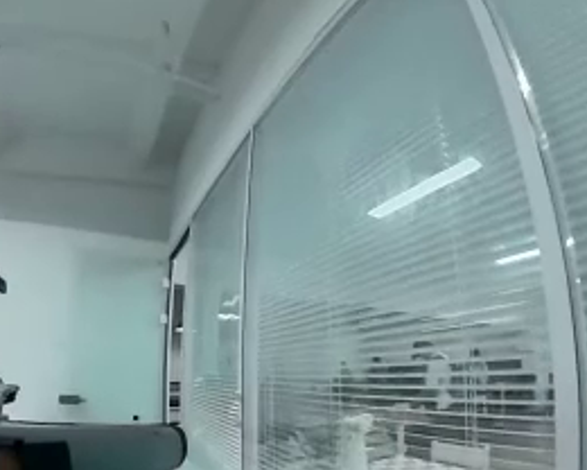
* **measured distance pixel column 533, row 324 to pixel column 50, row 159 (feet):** 12.3
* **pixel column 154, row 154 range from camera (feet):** 10.9
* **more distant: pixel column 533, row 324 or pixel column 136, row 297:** pixel column 136, row 297
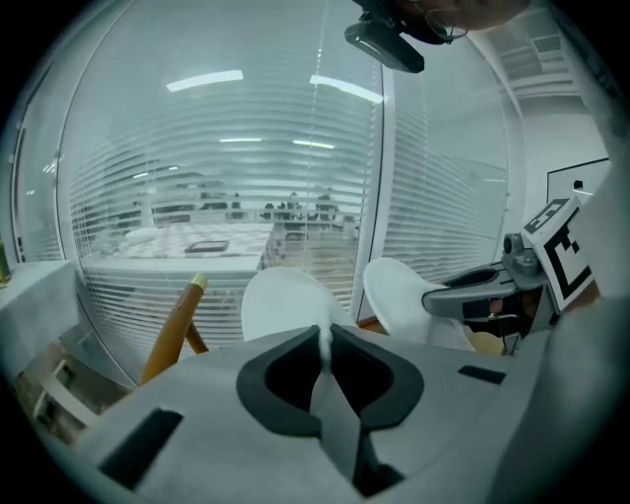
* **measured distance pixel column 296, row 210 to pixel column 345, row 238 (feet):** 0.5
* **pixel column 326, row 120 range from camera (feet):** 0.9
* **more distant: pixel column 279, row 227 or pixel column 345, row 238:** pixel column 345, row 238
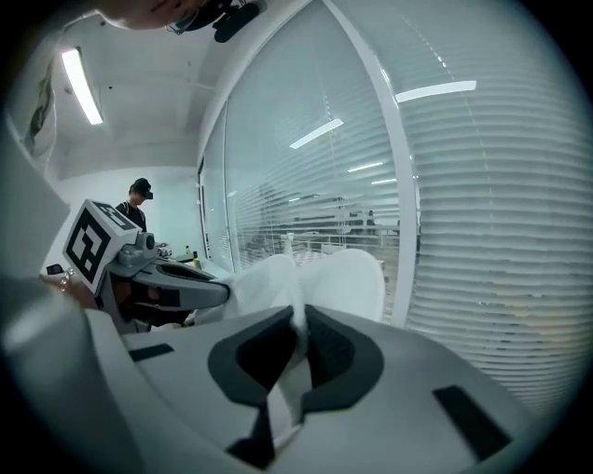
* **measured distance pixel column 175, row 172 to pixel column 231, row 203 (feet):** 7.6
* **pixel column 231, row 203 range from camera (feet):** 2.9
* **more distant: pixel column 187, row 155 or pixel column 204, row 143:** pixel column 187, row 155
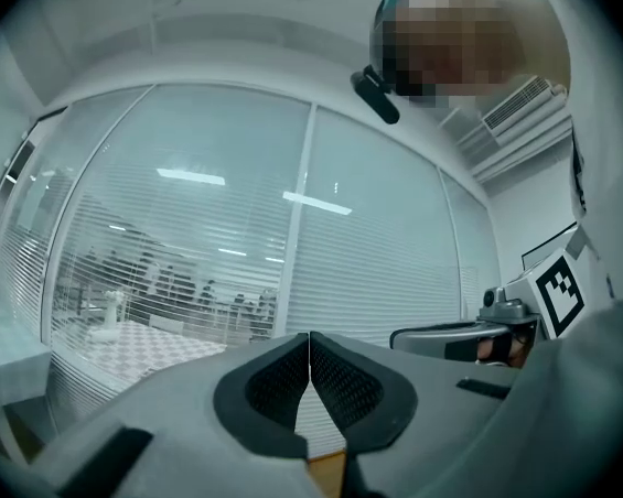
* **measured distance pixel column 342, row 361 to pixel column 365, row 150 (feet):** 3.5
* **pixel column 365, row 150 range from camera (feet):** 2.9
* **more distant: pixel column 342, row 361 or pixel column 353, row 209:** pixel column 353, row 209
